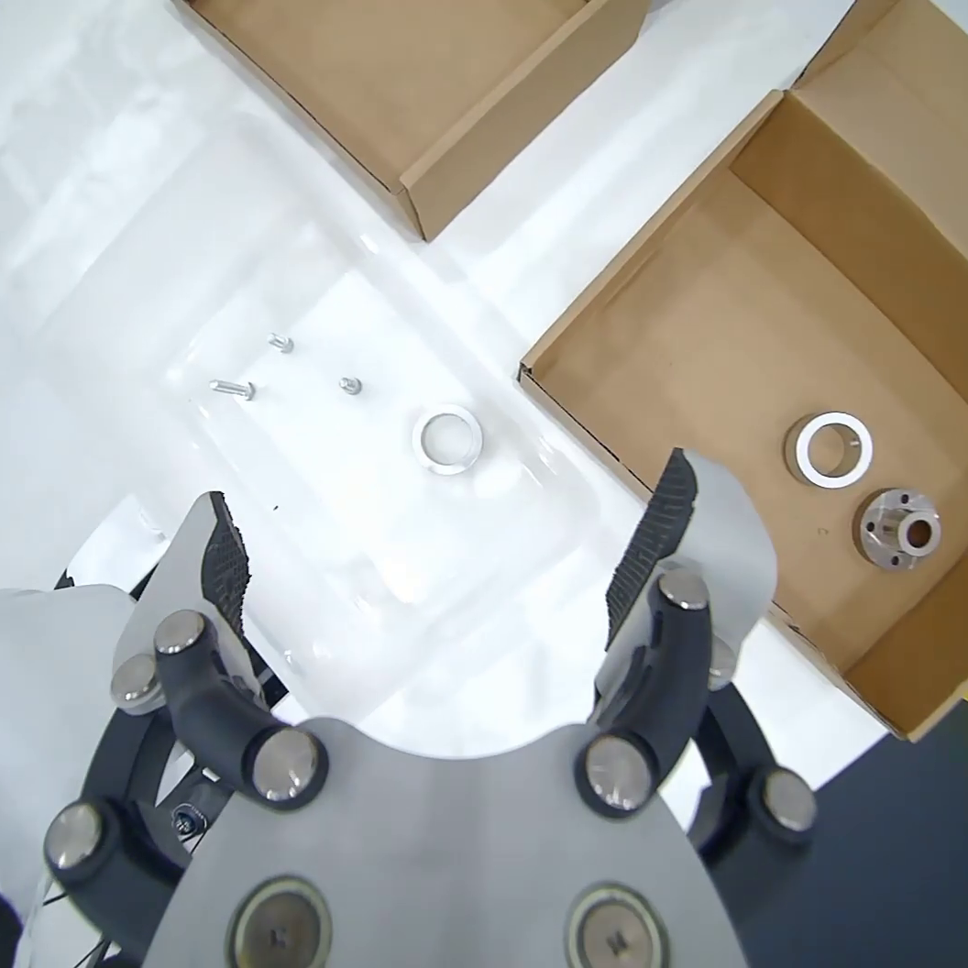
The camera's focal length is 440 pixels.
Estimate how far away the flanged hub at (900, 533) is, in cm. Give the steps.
Real size: about 4.8 cm
Endpoints: (870, 501), (924, 558)
Apparent size = sqrt((924 - 870)^2 + (558 - 501)^2) = 79 px
Depth = focal length * real size / apparent size = 440 * 4.8 / 79 = 26.7 cm
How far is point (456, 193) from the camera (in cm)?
28.7
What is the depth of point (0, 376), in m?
0.94
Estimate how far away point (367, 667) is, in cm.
34.3
